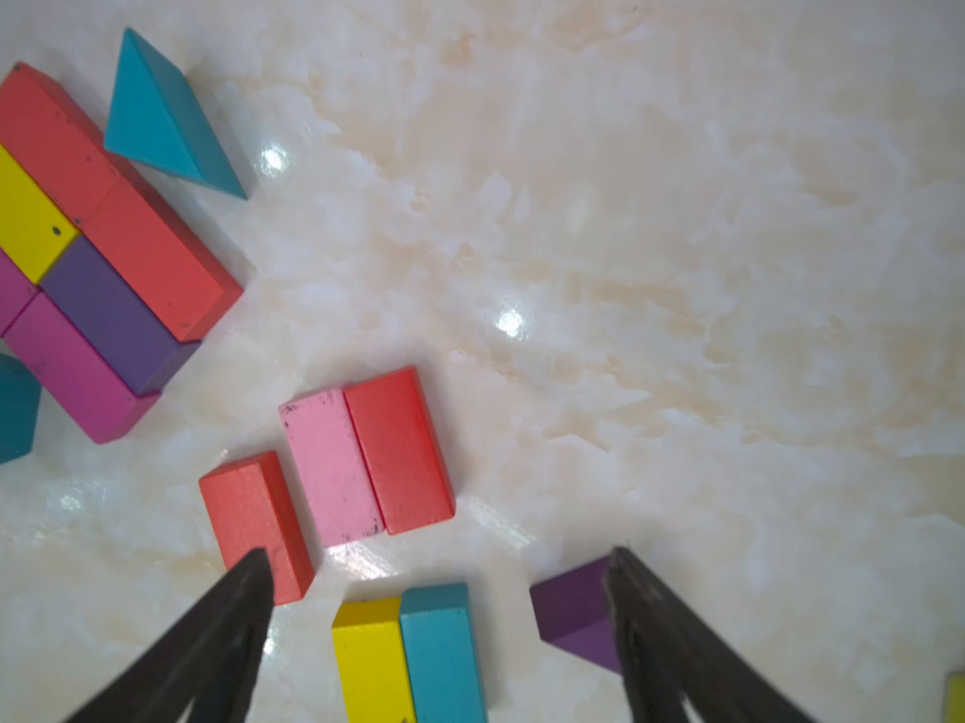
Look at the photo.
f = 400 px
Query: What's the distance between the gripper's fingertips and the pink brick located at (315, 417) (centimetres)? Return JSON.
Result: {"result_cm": 9}
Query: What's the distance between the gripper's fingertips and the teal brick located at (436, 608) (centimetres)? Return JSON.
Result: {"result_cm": 9}
